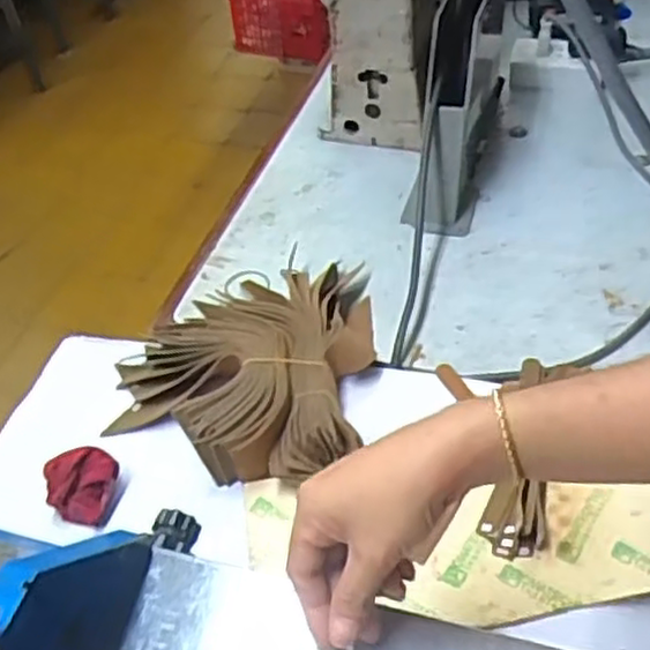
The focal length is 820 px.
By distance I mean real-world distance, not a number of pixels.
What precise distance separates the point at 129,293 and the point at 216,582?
5.618ft

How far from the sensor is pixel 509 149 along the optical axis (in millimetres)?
1000

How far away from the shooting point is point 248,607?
1.590ft

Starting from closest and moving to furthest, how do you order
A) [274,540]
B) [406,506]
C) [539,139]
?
[406,506] → [274,540] → [539,139]

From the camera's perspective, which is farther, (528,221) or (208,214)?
(208,214)

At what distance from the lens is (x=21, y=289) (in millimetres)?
2057

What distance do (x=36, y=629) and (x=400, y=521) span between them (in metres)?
0.18

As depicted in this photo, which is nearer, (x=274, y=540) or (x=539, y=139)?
(x=274, y=540)

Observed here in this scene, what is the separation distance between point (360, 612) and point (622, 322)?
468 mm

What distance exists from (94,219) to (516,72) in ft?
4.56

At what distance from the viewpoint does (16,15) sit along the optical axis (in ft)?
8.40

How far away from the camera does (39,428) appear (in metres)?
0.76

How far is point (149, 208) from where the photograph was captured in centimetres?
221.1

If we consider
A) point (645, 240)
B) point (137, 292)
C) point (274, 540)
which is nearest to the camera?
point (274, 540)

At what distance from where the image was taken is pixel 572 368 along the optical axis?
0.73 m

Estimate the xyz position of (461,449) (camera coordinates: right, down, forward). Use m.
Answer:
(0.066, 0.060, 0.396)

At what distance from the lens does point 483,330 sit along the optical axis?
782mm

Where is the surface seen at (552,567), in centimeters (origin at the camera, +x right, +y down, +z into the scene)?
(16.6, 17.7, 60.3)

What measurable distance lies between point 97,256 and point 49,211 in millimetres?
177

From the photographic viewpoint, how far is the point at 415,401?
2.467 ft

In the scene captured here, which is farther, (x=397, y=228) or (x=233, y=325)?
(x=397, y=228)

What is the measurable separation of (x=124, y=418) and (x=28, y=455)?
0.09m

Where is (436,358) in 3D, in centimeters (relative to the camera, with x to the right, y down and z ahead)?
(10.4, 3.1, 76.0)
